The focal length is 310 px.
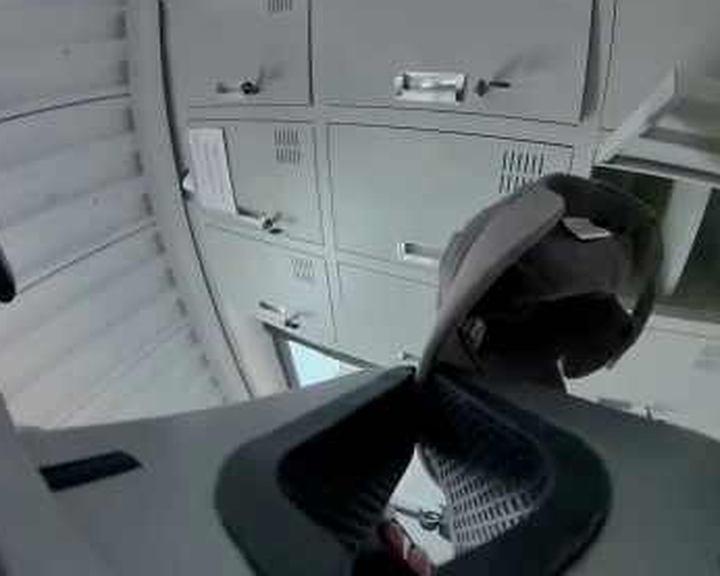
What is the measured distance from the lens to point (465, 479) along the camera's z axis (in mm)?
94

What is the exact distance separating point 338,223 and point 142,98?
1.463 metres

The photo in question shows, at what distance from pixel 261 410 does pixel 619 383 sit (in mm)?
706

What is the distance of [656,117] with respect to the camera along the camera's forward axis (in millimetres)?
157

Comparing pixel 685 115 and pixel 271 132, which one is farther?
pixel 271 132

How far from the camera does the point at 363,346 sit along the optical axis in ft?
2.632

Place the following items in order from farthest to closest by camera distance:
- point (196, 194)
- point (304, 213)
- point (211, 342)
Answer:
point (211, 342), point (196, 194), point (304, 213)

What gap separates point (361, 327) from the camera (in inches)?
30.12

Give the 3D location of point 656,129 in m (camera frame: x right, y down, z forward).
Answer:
(0.286, -0.141, 0.193)

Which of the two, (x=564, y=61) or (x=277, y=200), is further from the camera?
(x=277, y=200)

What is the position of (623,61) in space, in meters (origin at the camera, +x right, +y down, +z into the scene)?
(0.327, -0.274, 0.238)

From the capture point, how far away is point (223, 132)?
2.137ft

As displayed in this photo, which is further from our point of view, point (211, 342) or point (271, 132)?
point (211, 342)

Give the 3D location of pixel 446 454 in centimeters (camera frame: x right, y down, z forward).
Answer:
(2.7, 5.7, 10.2)

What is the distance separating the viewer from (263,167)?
645 millimetres

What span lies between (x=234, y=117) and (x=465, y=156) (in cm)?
50.8

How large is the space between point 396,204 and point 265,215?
0.342 m

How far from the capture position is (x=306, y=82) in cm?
48.0

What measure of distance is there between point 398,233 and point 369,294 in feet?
0.571

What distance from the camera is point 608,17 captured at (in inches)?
8.48

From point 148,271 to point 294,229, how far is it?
158.6 cm

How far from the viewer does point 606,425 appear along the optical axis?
6.1cm

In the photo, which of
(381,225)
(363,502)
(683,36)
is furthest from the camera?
(381,225)
